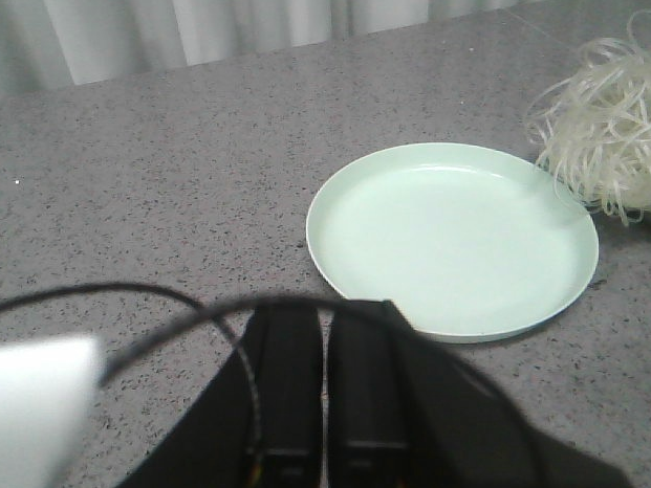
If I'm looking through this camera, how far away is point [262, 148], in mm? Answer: 453
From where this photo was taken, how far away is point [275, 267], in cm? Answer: 34.5
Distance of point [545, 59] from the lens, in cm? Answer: 54.1
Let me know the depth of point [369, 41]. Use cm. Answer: 60.6
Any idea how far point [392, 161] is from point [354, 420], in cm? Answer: 33.7
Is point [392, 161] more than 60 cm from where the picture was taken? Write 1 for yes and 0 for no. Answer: 0
